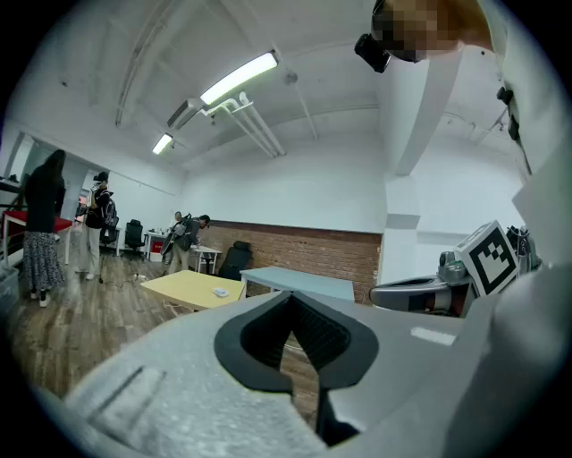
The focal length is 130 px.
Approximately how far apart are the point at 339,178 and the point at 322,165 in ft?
1.167

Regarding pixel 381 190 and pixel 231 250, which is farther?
pixel 231 250

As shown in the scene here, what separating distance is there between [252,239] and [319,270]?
4.277 feet

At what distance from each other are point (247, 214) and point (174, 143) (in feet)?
8.563

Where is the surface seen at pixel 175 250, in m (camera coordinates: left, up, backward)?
(2.200, -0.467, -2.172)

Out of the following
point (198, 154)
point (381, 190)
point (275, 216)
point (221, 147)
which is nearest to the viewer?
point (381, 190)

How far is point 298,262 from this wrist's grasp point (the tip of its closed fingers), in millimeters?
1934

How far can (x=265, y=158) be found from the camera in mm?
2481

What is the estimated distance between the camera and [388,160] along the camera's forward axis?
4.826ft

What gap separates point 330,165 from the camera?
1.913 meters

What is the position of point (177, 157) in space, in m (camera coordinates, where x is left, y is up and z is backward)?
(3.377, 2.115, -3.162)

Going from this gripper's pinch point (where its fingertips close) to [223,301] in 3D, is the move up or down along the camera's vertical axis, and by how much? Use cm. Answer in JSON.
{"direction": "down", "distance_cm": 39.4}

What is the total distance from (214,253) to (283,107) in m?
2.985

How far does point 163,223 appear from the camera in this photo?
3463 mm

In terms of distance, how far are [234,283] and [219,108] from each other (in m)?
2.150

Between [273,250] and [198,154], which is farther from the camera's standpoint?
[198,154]

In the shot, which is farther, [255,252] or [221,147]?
[221,147]

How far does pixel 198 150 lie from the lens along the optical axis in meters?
2.909

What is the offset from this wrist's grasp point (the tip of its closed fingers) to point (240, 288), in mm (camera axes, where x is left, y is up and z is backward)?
(387, -440, -885)

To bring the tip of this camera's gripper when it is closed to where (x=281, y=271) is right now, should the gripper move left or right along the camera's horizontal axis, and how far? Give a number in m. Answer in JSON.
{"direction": "left", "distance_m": 0.104}

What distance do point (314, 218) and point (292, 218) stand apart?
32.9cm

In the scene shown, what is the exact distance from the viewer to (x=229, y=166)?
295.1cm

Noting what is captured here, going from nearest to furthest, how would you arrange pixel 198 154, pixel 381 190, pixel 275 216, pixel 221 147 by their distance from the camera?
1. pixel 381 190
2. pixel 275 216
3. pixel 221 147
4. pixel 198 154

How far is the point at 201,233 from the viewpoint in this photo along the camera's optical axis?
10.288 feet

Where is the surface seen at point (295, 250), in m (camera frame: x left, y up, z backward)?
(-0.111, -0.365, -2.037)

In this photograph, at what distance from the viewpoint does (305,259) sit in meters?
1.947

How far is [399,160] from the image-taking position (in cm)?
110.1
